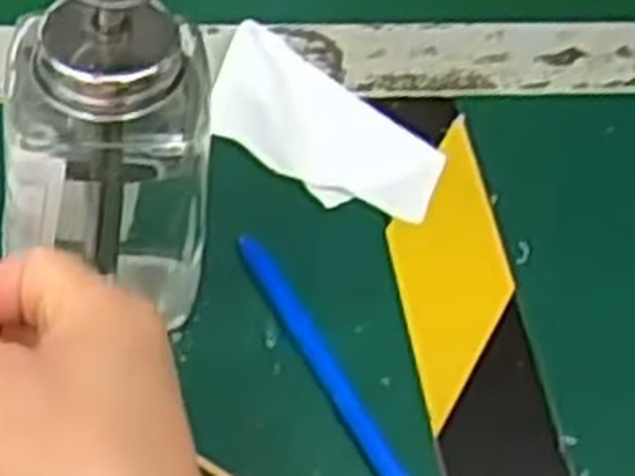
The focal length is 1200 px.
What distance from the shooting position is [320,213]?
41.6cm

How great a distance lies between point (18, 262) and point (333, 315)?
12.1 centimetres

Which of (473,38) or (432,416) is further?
(473,38)

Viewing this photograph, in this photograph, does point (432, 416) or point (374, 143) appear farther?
point (374, 143)

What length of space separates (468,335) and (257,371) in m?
0.070

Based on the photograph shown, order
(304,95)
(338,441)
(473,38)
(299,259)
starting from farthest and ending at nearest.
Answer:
(473,38) > (304,95) > (299,259) > (338,441)

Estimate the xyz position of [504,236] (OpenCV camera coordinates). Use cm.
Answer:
(6.4, 0.0, 42.3)

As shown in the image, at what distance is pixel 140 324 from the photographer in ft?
0.932

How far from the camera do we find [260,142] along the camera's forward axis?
1.410 feet

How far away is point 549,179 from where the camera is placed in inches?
17.30

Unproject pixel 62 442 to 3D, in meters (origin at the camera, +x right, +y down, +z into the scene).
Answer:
(-0.053, 0.043, 0.247)

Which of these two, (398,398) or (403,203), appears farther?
(403,203)

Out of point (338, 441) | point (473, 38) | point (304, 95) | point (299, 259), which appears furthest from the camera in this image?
point (473, 38)

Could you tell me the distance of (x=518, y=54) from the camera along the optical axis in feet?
1.596

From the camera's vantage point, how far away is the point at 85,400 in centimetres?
25.6

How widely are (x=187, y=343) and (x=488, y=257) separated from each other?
4.24 inches

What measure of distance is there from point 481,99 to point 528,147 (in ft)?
0.095

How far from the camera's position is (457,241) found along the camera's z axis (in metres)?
0.415

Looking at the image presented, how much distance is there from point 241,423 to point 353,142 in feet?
0.399

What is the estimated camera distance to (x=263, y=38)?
45.2 cm

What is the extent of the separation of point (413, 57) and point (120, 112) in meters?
0.189

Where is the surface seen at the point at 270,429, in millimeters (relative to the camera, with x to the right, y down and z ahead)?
(-14, 57, 360)

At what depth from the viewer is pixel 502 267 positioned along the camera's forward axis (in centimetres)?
41.1
